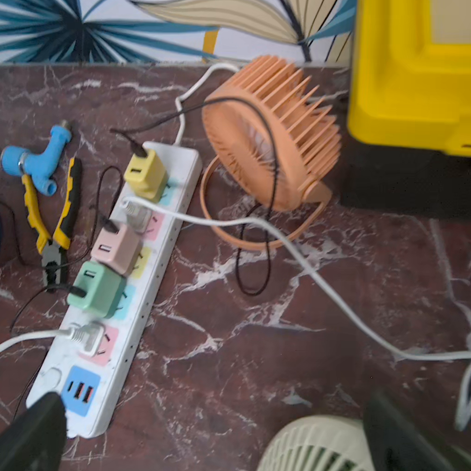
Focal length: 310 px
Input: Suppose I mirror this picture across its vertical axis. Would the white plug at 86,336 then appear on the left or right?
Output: right
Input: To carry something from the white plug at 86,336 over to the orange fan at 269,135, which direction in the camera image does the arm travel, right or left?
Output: right
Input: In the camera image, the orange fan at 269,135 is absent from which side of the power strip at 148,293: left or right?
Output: left
